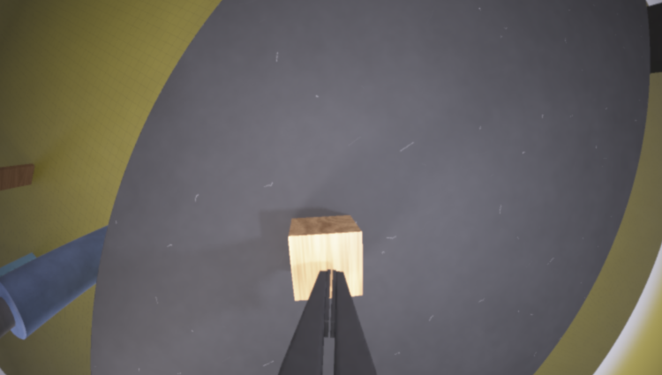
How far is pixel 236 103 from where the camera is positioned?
0.17 meters

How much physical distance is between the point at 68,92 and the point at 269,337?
64.81 inches

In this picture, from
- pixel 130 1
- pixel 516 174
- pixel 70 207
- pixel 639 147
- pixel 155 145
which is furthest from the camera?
pixel 70 207

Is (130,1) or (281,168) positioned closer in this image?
(281,168)

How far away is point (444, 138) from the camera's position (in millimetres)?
186

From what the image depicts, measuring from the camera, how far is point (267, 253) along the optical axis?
7.27 inches

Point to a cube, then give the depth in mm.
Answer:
(325,252), 147 mm

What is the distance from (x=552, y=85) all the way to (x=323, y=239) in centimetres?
26.0

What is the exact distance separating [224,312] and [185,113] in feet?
0.50

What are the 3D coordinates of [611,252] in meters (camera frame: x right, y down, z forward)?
(2.422, 0.561, 1.397)

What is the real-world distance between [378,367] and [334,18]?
0.29m

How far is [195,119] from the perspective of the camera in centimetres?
16.8

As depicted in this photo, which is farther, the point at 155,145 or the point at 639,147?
the point at 639,147

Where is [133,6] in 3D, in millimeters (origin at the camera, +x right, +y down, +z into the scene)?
(-990, -895, 886)

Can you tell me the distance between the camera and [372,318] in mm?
200

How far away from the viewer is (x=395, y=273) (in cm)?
19.6

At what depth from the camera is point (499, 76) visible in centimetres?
18.4

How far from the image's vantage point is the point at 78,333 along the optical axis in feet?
3.48
